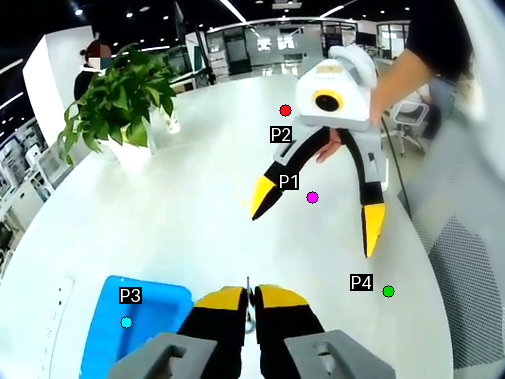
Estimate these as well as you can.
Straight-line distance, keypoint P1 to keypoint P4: 18.3 cm.
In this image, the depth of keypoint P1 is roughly 30.6 cm.
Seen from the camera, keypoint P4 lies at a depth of 16.7 cm.
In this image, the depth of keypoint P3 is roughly 17.4 cm.
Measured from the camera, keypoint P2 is 65.4 cm away.
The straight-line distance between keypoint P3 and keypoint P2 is 71.0 cm.
